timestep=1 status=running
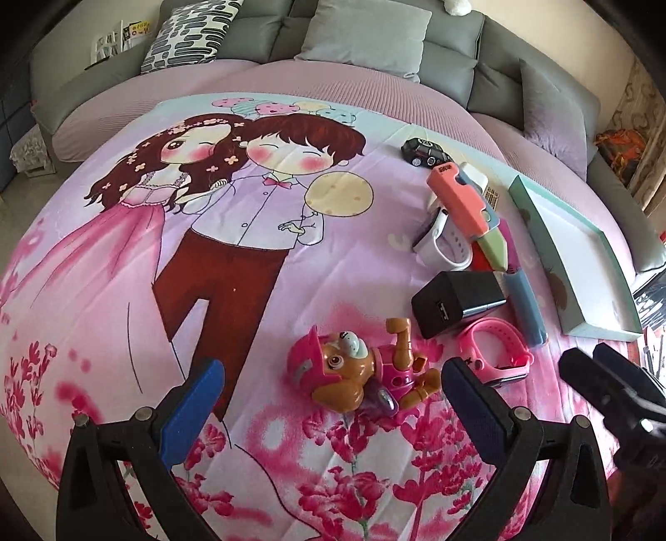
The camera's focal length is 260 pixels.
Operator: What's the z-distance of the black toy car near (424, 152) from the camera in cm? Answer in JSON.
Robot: {"answer_cm": 25.2}
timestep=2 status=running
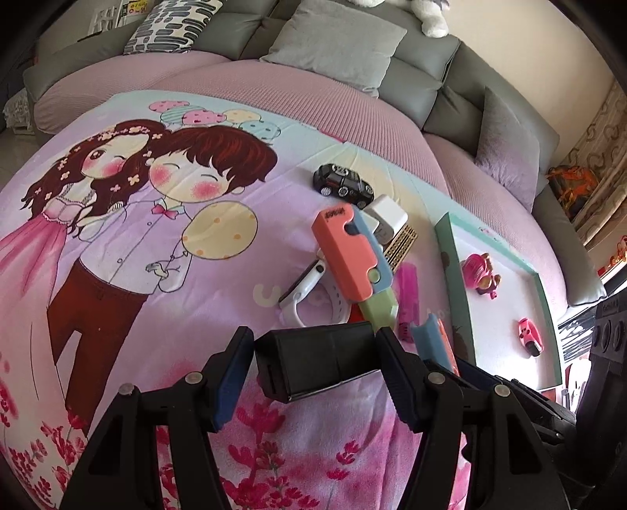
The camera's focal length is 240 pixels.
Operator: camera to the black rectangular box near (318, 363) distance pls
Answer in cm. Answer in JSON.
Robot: {"answer_cm": 9.3}
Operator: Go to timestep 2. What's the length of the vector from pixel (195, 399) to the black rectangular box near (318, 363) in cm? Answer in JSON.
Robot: {"answer_cm": 5.0}
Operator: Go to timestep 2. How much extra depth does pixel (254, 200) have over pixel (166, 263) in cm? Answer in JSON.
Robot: {"answer_cm": 5.7}
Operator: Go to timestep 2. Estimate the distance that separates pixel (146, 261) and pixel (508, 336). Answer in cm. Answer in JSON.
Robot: {"answer_cm": 41.5}
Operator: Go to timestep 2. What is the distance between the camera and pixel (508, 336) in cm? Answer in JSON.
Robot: {"answer_cm": 23.8}
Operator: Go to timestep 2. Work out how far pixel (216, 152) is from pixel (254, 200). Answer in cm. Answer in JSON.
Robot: {"answer_cm": 8.4}
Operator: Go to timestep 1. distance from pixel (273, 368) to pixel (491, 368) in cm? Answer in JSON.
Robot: {"answer_cm": 13.3}
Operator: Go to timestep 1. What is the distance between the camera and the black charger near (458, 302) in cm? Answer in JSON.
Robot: {"answer_cm": 12.7}
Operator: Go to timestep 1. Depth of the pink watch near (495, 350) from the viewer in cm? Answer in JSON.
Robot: {"answer_cm": 15.8}
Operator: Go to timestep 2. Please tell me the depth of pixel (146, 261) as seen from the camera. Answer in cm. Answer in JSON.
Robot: {"answer_cm": 15.1}
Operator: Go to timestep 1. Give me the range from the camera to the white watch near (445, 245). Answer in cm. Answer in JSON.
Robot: {"answer_cm": 20.7}
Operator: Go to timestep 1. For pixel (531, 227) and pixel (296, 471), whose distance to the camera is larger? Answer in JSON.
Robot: {"answer": "pixel (531, 227)"}
